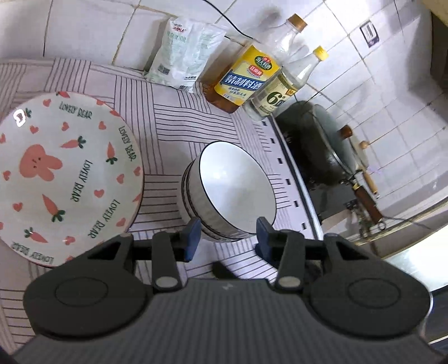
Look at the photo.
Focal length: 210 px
[INFO] the spot at (236, 128) depth: 45.7 centimeters.
[INFO] the carrot-and-bunny plate @ (65, 173) camera depth: 18.8 centimeters.
[INFO] sensor-to-lidded dark wok @ (322, 146) distance: 52.2 centimeters.
[INFO] the spot at (368, 255) z distance from camera: 6.7 centimeters.
